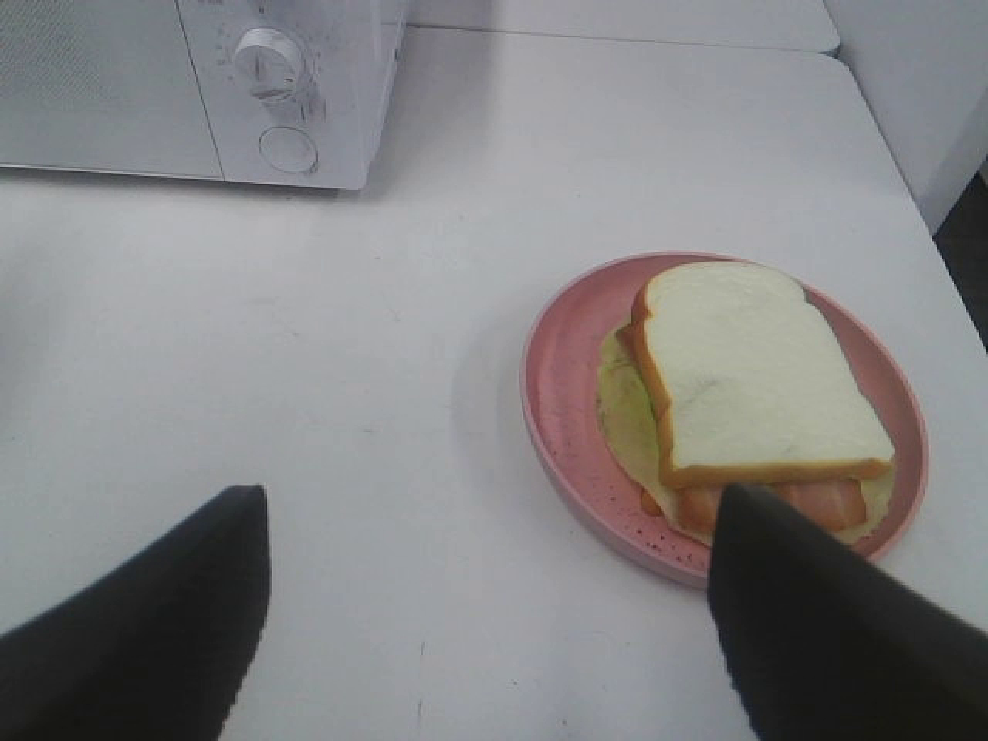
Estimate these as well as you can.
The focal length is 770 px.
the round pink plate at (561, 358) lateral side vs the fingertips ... Right
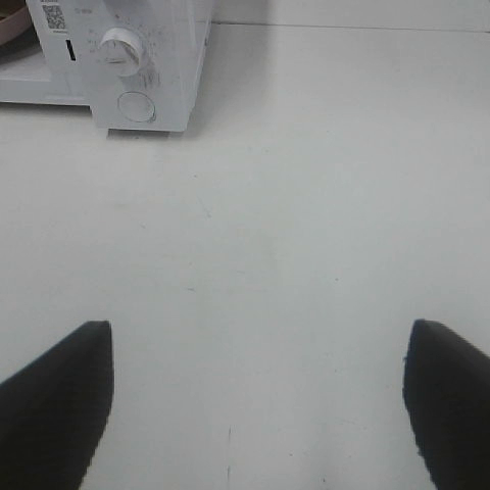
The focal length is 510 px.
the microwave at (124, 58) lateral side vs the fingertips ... Left
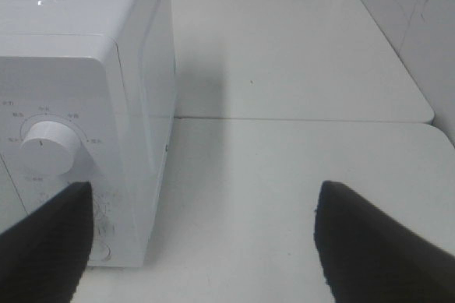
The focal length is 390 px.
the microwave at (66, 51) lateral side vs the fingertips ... Left
